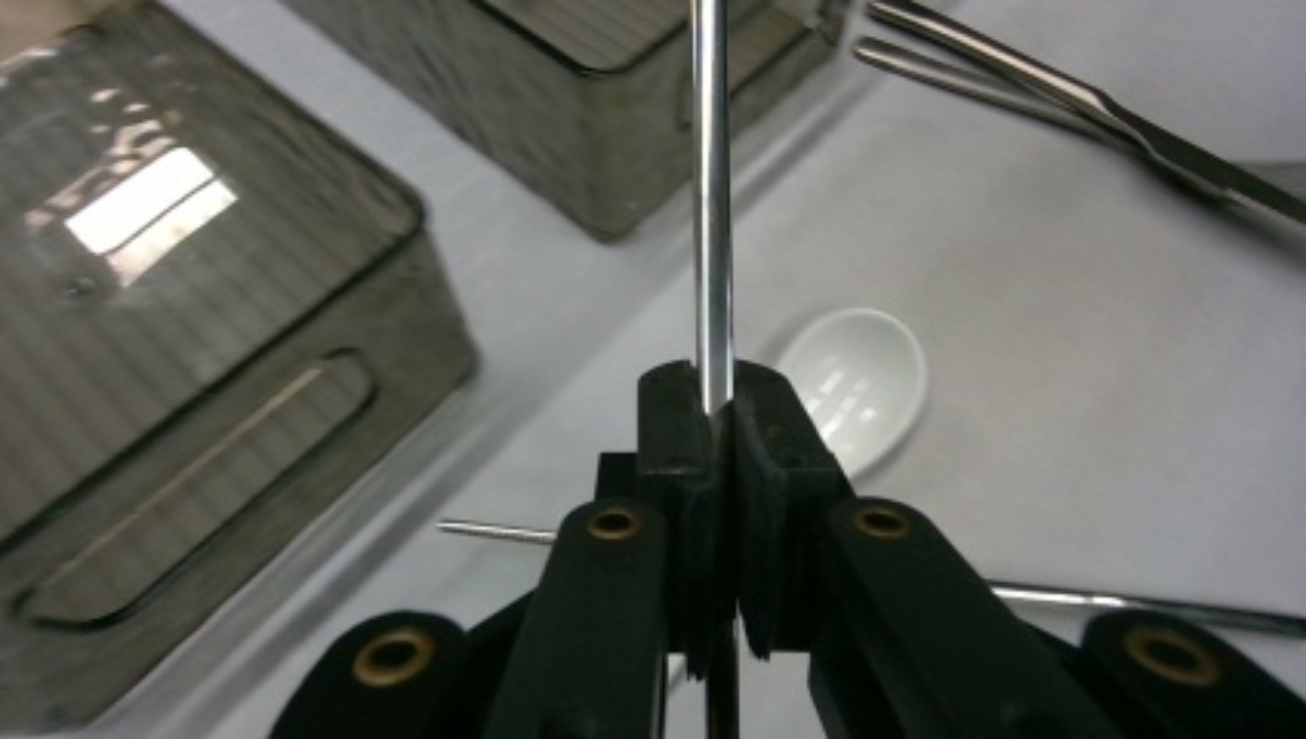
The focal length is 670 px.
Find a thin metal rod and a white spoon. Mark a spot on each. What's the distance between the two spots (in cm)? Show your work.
Thin metal rod: pixel (1082, 598), depth ≈ 19.2 cm
White spoon: pixel (851, 361), depth ≈ 20.9 cm
Difference in the image plane ≈ 9.3 cm
Depth difference = 20.9 − 19.2 = 1.7 cm
Straight-line distance = √(difference in the image plane² + depth difference²) = √(9.3² + 1.7²) = 9.5 cm
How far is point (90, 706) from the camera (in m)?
0.167
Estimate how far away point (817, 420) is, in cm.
20.8
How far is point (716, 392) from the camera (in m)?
0.097
